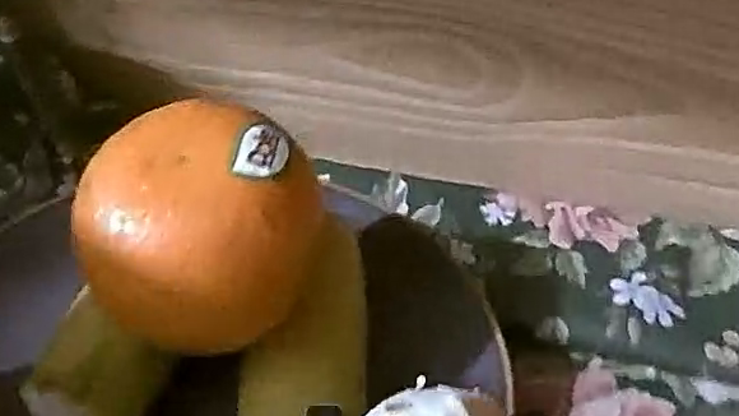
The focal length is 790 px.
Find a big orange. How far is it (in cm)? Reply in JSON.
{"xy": [198, 207], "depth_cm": 17.7}
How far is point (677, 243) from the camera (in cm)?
30.0
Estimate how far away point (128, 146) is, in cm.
18.6
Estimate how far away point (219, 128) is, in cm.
18.9
